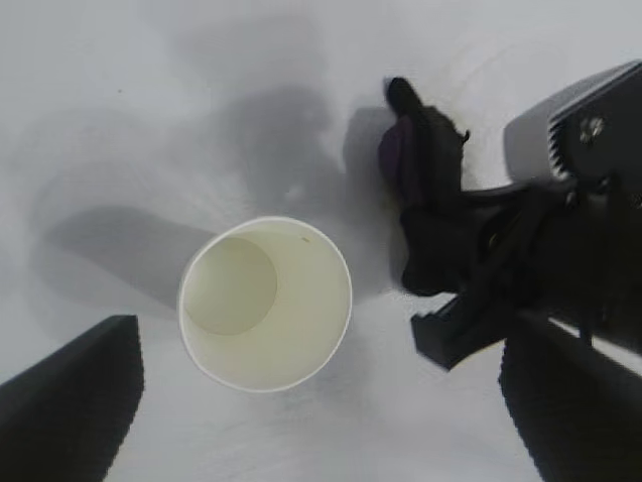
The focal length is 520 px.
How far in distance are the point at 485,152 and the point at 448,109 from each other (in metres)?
0.04

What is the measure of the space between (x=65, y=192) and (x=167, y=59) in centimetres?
8.0

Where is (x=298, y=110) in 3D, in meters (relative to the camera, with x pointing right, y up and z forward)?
(-0.012, 0.071, 0.283)

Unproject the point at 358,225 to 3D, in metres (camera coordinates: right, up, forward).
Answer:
(0.021, 0.009, 0.299)

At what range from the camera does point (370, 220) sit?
302 mm

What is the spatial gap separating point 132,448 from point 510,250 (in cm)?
19.6

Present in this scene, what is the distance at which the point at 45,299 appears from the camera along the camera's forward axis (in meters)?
0.24

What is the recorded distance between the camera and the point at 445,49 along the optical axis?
1.049 feet

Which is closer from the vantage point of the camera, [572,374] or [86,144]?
[572,374]

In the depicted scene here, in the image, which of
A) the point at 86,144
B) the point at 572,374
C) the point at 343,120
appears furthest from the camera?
the point at 343,120

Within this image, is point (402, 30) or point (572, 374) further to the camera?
point (402, 30)

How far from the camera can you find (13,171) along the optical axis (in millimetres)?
231

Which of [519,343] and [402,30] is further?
[402,30]

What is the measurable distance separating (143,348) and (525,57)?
0.29 metres

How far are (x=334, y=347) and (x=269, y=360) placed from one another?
32 mm

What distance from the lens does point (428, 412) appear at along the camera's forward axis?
32.1 cm

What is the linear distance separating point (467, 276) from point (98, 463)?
0.565 ft

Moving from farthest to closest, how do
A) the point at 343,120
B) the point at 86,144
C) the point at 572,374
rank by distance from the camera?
the point at 343,120 > the point at 86,144 > the point at 572,374

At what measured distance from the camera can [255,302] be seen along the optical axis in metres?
0.27

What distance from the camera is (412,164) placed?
0.858 feet

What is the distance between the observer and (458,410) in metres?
0.33

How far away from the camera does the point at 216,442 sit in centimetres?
26.9

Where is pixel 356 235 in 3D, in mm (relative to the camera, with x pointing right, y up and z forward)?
(20, 3, 298)
